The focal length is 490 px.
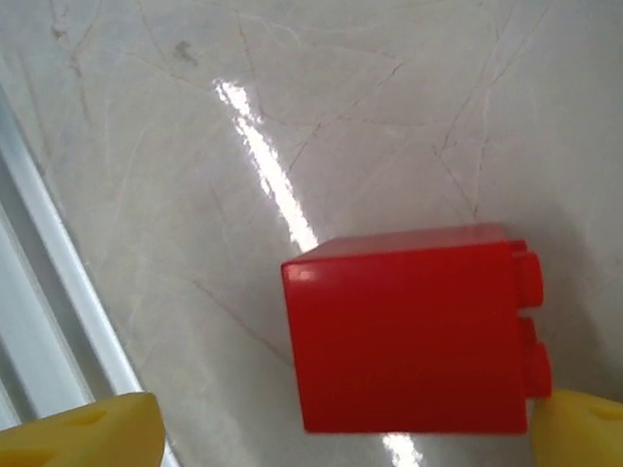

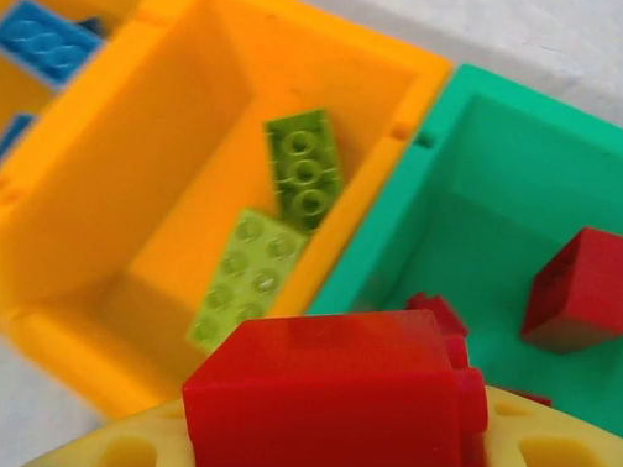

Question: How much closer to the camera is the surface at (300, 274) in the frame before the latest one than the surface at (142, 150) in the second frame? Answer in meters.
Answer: 0.134

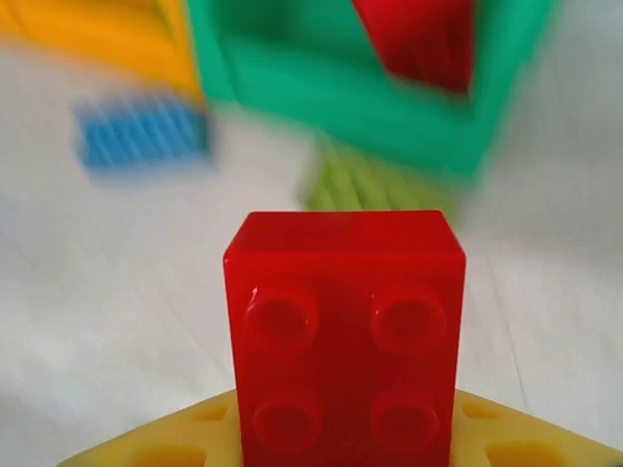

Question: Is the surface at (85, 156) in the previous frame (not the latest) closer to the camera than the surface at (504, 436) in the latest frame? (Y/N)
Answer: N

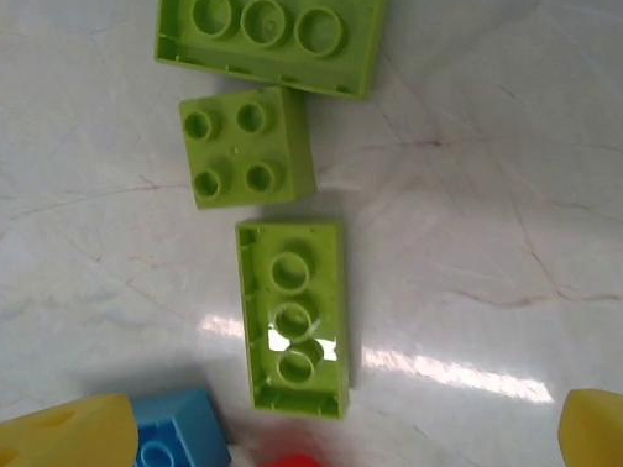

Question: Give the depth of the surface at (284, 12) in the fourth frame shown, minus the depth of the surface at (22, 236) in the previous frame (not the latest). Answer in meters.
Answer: -0.146

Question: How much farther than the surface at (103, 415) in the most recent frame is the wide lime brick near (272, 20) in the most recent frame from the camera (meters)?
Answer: 0.051

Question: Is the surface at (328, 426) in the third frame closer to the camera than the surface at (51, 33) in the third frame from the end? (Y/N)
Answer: Y

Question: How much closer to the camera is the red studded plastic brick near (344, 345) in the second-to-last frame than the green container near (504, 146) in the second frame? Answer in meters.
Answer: 0.116

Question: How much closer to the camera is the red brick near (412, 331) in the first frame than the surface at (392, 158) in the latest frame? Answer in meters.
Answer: 0.065

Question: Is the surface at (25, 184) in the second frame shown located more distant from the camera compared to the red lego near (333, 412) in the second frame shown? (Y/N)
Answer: Y

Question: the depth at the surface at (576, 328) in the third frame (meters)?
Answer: 0.188

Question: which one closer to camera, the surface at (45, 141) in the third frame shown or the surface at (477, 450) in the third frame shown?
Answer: surface at (477, 450) in the third frame shown

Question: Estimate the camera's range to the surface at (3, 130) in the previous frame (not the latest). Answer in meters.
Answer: 0.289

